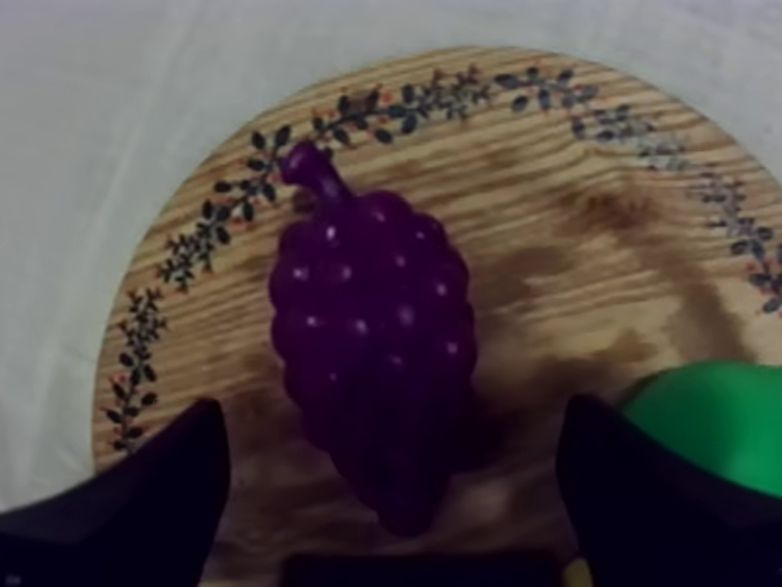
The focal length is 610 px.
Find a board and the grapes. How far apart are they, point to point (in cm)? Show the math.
Board: pixel (573, 234), depth ≈ 22.0 cm
Grapes: pixel (370, 336), depth ≈ 18.0 cm
Difference in the image plane ≈ 8.4 cm
Depth difference = 22.0 - 18.0 = 4.0 cm
Distance = √(difference in the image plane² + depth difference²) = √(8.4² + 4.0²) = 9.3 cm
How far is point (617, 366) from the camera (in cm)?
21.4
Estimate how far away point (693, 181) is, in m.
0.20
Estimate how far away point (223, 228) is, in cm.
24.1
